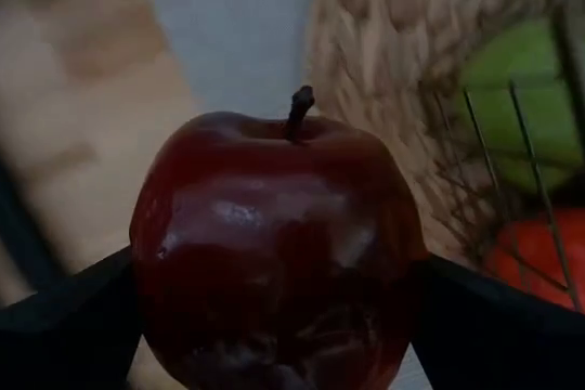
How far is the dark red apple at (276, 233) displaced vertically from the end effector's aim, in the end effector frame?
Up 0.026 m.

